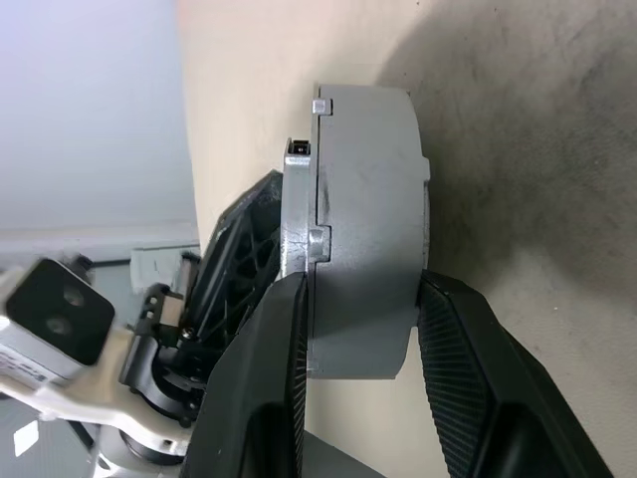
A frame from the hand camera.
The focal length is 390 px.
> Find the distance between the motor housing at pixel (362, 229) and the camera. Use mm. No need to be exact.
87 millimetres.
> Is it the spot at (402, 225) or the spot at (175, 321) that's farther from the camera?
The spot at (175, 321).
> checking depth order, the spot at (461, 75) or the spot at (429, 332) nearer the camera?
The spot at (429, 332).
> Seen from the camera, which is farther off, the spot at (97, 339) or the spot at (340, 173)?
The spot at (97, 339).
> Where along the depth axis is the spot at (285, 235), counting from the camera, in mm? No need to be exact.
96 millimetres.
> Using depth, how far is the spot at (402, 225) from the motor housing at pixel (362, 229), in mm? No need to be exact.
9 millimetres.
